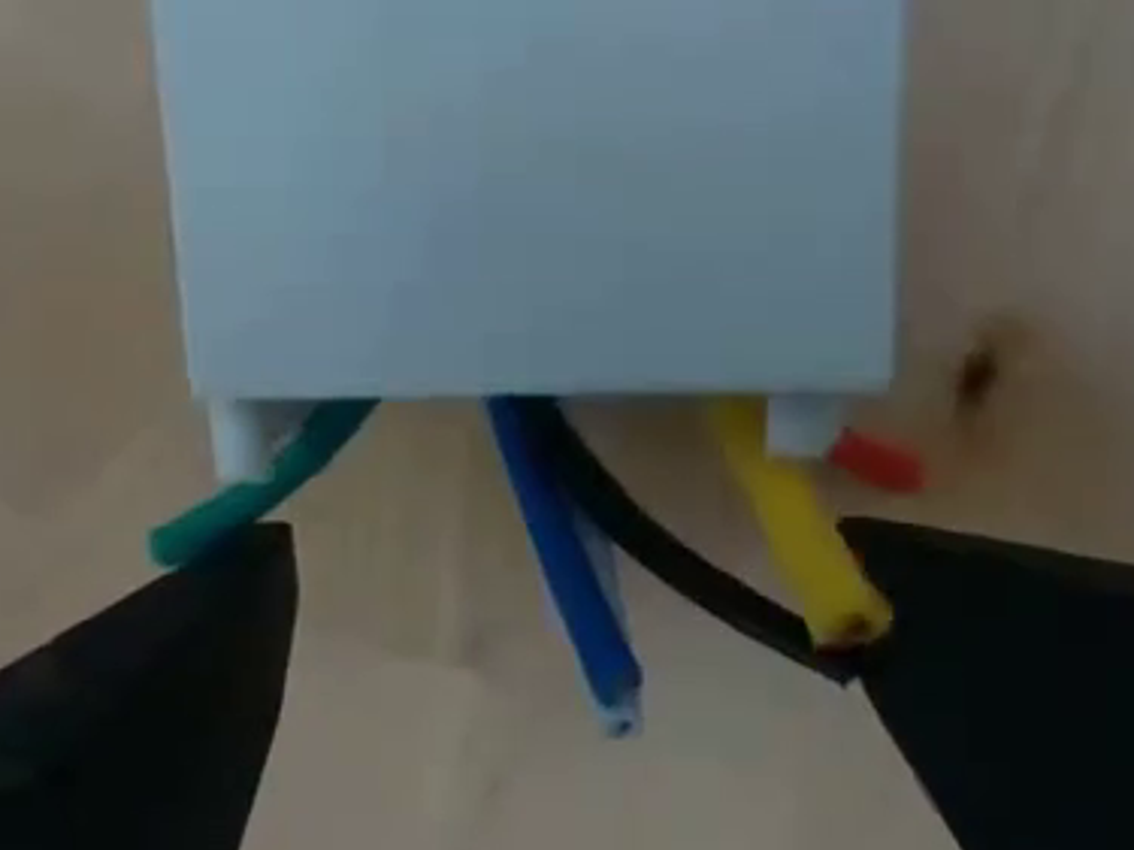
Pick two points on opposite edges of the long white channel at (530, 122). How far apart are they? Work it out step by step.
Real size ≈ 5.2 cm
Endpoints: (164, 122), (899, 122)
Size in the image = 899 - 164 = 735 px
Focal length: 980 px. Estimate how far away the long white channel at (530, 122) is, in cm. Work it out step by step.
Depth = focal length × real size / size in the image = 980 × 5.2 / 735 = 6.9 cm
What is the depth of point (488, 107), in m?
0.069
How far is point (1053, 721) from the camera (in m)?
0.071
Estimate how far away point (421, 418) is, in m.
0.127
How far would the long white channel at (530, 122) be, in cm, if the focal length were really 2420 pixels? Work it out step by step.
Depth = focal length × real size / size in the image = 2420 × 5.2 / 735 = 17.1 cm
